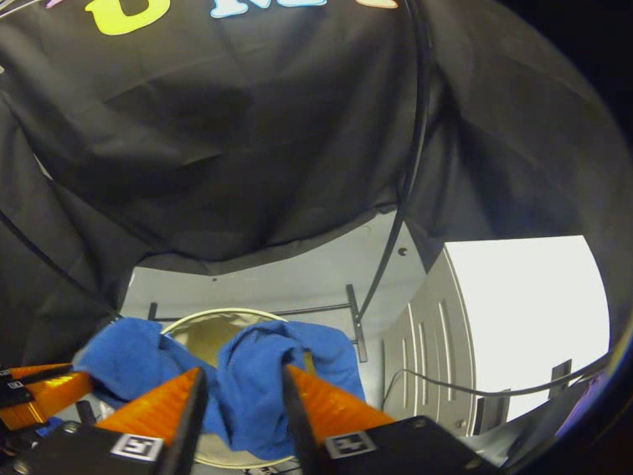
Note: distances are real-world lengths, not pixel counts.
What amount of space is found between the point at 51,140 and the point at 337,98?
105.2 cm

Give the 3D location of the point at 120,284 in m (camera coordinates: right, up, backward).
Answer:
(-0.896, -0.247, -0.984)

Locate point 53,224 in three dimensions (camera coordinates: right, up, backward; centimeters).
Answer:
(-99.9, 8.2, -66.0)

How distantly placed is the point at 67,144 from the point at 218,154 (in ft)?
1.972

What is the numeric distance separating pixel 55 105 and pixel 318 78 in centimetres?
91.9

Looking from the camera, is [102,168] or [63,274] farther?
[102,168]

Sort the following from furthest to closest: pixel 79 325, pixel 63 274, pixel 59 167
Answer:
pixel 79 325 > pixel 59 167 > pixel 63 274

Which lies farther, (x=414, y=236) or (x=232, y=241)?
(x=414, y=236)

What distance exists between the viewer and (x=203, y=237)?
1.038 metres

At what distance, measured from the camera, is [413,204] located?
123.6 cm

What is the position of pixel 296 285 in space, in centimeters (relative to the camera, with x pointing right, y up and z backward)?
(-7.4, -21.4, -104.9)

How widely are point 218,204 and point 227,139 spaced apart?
0.295m

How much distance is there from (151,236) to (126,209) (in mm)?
189

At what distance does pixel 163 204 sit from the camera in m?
0.903

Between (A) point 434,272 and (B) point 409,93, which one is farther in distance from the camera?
(B) point 409,93

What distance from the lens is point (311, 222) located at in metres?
1.122

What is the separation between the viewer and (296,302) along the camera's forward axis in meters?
0.996

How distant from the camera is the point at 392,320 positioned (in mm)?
945

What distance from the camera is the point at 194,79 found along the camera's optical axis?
61.3 cm

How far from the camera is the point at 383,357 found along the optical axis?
840 millimetres

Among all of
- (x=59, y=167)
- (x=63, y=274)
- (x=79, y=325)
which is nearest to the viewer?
(x=63, y=274)

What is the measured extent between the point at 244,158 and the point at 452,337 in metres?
0.813

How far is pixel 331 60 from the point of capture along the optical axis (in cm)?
67.5
